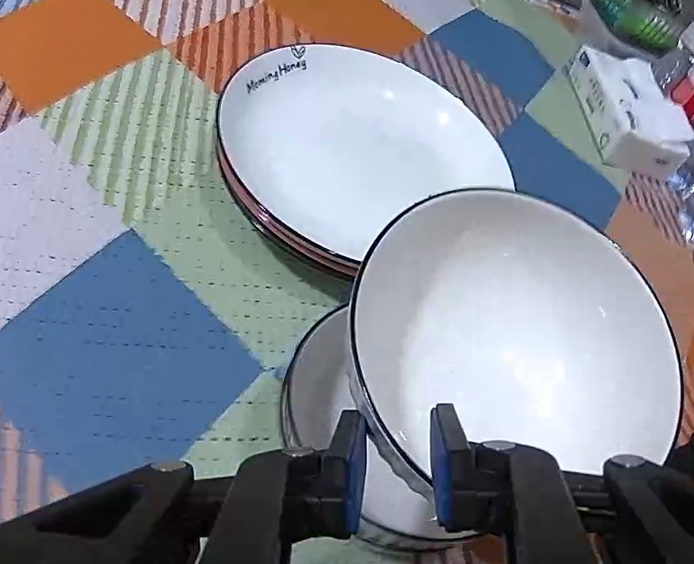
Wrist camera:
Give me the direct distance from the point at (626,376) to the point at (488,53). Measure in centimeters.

~47.7 centimeters

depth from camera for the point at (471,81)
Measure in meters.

~0.533 meters

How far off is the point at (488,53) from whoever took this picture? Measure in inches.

~22.6 inches

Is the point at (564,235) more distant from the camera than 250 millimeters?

no

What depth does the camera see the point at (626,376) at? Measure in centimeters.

~18.5 centimeters

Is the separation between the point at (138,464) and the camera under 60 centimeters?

yes

